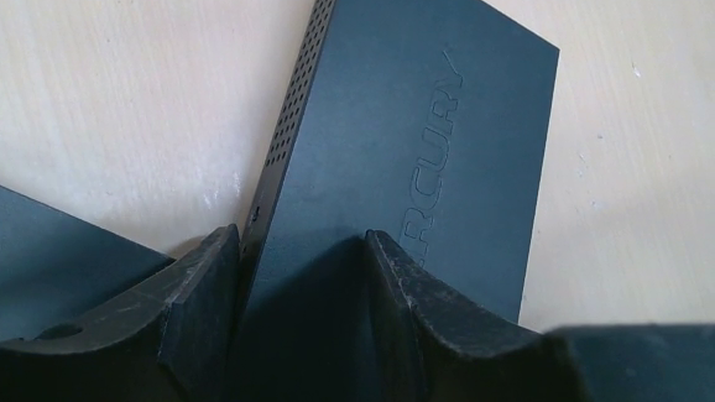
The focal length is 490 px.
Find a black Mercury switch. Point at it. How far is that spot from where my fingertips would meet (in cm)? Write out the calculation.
Where the fingertips would meet: at (303, 239), depth ≈ 14.9 cm
Black Mercury switch: at (418, 130), depth ≈ 15.8 cm
Forward = object depth - fingertip depth = 15.8 - 14.9 = 0.9 cm
Right of the fingertips ≈ 3.7 cm
Down from the fingertips ≈ -3.4 cm
Distance = sqrt(forward^2 + right^2 + down^2) = sqrt(0.9^2 + 3.7^2 + (-3.4)^2) = 5.1 cm
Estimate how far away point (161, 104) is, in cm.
15.8
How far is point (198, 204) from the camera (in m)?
0.159
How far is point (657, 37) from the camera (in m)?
0.275
